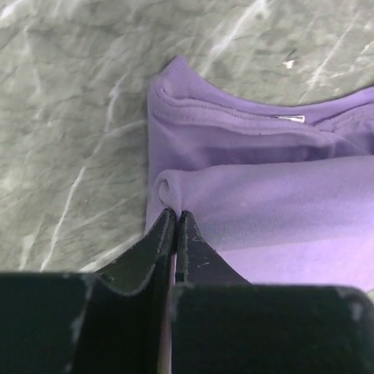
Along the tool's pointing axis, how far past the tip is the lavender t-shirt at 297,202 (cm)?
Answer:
3 cm
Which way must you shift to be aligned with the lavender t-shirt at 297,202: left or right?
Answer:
Right
